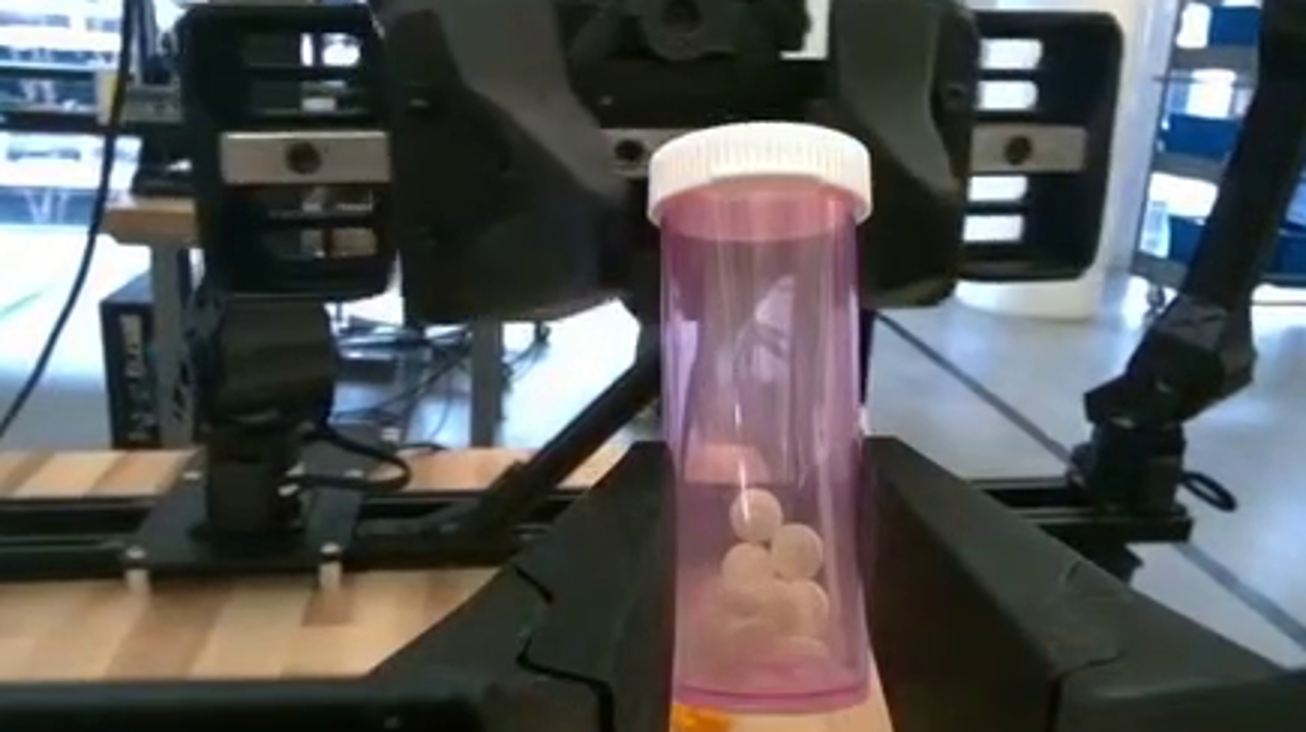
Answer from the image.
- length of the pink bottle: 0.063 meters.
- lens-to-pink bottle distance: 0.108 meters.
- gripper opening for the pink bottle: 0.022 meters.
